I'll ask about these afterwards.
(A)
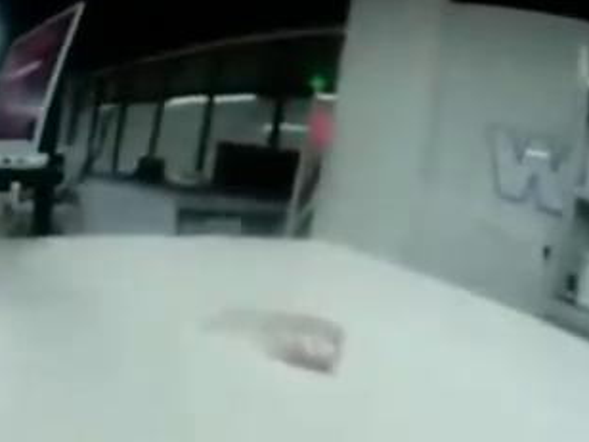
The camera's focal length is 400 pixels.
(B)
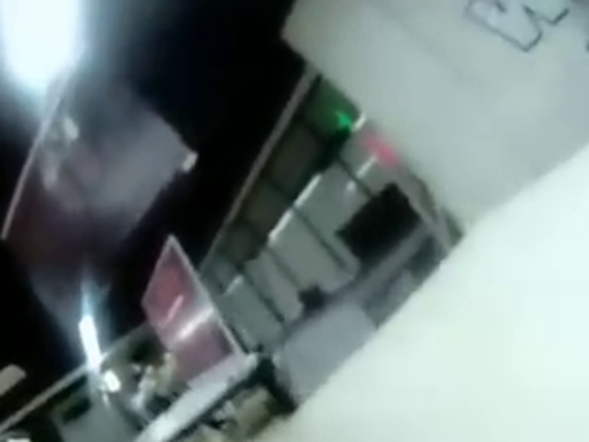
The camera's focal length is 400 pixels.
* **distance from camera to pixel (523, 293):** 44 centimetres.
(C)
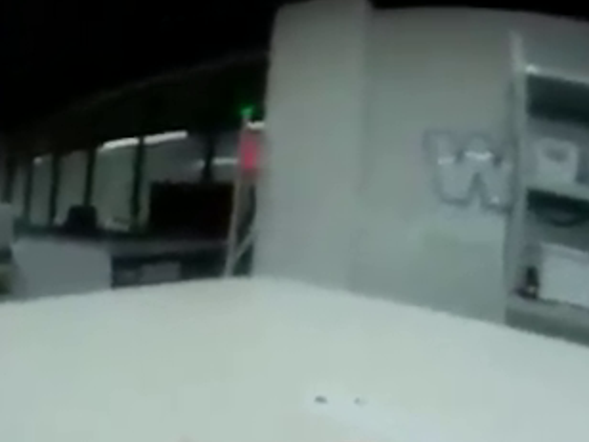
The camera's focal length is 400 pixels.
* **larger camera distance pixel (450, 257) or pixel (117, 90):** Pixel (117, 90).
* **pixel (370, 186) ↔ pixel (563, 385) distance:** 233 centimetres.
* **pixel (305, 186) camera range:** 267 centimetres.
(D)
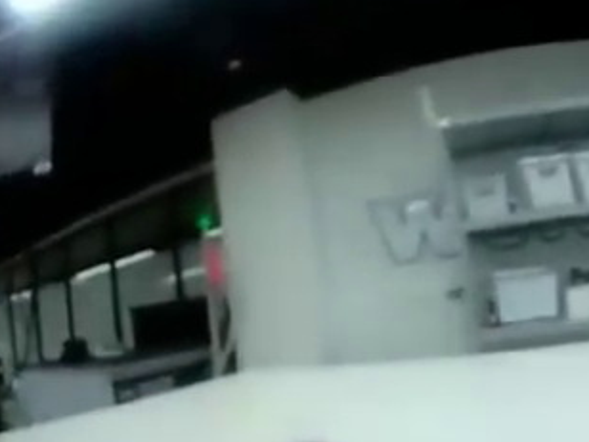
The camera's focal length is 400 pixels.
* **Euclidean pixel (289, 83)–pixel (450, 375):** 284 centimetres.
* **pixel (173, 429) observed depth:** 55 centimetres.
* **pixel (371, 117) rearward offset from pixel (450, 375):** 228 centimetres.
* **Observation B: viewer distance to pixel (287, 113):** 397 centimetres.
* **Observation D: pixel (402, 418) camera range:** 50 centimetres.
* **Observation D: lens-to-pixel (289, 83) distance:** 318 centimetres.
